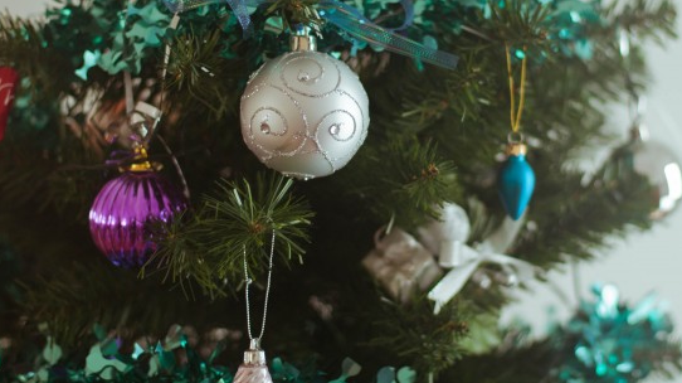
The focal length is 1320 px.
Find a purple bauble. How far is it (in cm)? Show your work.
Location: (132, 216)
Edge pixels: (105, 253), (160, 175)
Size in the image = √((160 - 105)² + (253 - 175)²) = 95 px
True size ≈ 4.9 cm
Distance = focal length · true size / size in the image = 1320 · 4.9 / 95 = 68.1 cm
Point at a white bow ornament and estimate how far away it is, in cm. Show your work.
Location: (471, 255)
Edge pixels: (428, 248), (530, 263)
Size in the image = √((530 - 428)² + (263 - 248)²) = 103 px
True size ≈ 5.9 cm
Distance = focal length · true size / size in the image = 1320 · 5.9 / 103 = 75.6 cm
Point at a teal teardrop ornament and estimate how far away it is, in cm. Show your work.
Location: (516, 180)
Edge pixels: (515, 219), (516, 142)
Size in the image = √((516 - 515)² + (219 - 142)²) = 77 px
True size ≈ 4.3 cm
Distance = focal length · true size / size in the image = 1320 · 4.3 / 77 = 73.7 cm
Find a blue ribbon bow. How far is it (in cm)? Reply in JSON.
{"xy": [326, 10], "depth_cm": 65.9}
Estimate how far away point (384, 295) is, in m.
0.73
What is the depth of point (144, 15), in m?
0.68
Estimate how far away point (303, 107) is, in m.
0.62
